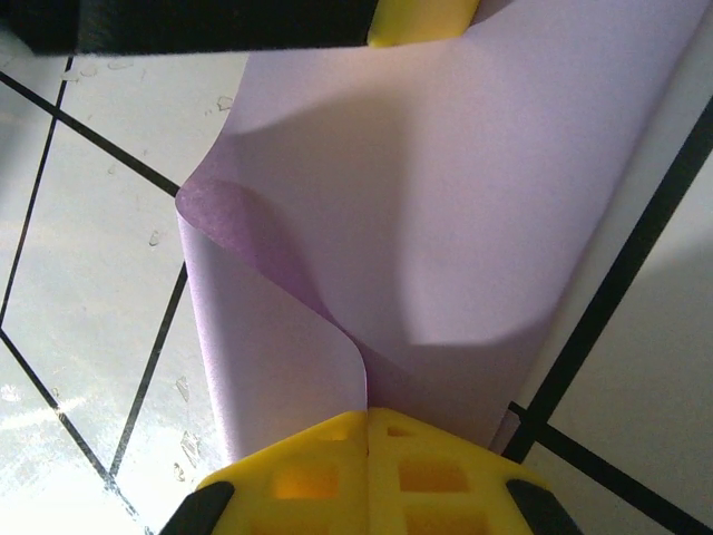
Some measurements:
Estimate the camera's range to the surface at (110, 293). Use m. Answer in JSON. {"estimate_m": 0.151}
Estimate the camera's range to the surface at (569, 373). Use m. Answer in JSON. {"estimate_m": 0.078}
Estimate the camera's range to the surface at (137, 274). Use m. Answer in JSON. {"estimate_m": 0.143}
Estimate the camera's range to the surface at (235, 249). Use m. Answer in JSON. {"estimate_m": 0.116}
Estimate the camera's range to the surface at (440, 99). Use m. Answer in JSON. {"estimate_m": 0.091}
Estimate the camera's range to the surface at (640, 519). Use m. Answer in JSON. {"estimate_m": 0.072}
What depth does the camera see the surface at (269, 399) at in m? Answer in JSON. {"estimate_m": 0.108}
